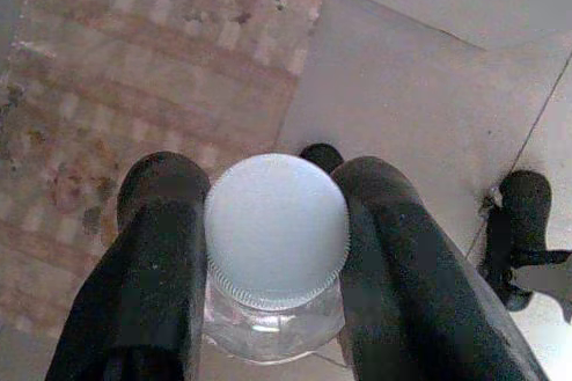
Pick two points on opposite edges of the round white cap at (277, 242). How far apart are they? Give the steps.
Physical size ~ 2.8 cm
Edges: (277, 154), (277, 309)
Size in pixels = 309 - 154 = 155 px
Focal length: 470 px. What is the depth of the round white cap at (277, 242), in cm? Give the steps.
Distance from the camera = focal length * physical size / size in pixels = 470 * 2.8 / 155 = 8.5 cm
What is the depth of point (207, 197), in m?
0.09
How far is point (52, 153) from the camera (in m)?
0.67
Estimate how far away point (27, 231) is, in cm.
68.2
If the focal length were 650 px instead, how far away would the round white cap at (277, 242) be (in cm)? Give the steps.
Distance from the camera = focal length * physical size / size in pixels = 650 * 2.8 / 155 = 11.7 cm
